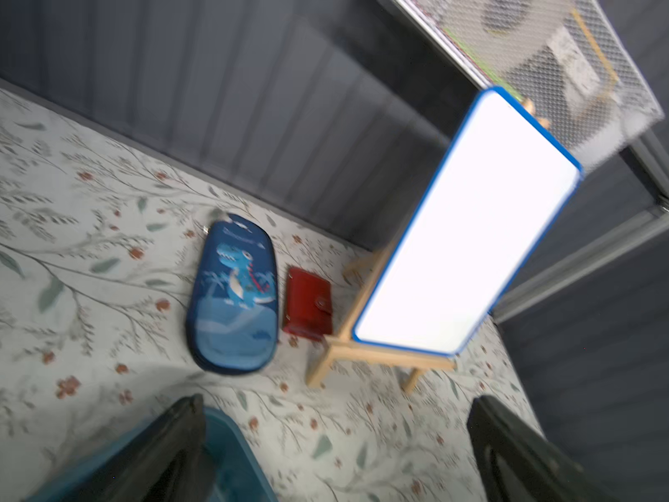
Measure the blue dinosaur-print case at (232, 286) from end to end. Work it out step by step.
Real size: about 21.3 cm
Edges: (230, 374), (234, 215)
Size in pixels = sqrt((234 - 230)^2 + (374 - 215)^2) = 159 px
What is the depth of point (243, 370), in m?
0.311
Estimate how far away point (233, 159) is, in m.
0.508
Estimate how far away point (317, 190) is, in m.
0.560
